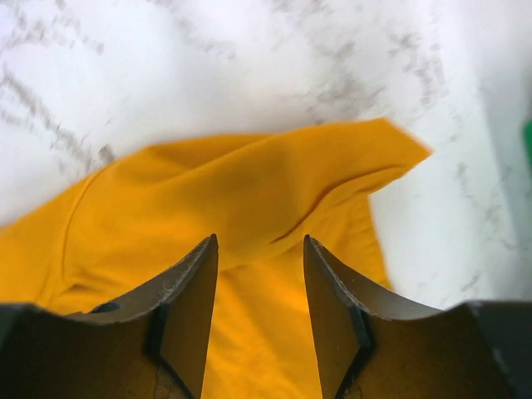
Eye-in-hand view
[INFO] forward reach from the fingertips to the yellow t-shirt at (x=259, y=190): 3.4 centimetres
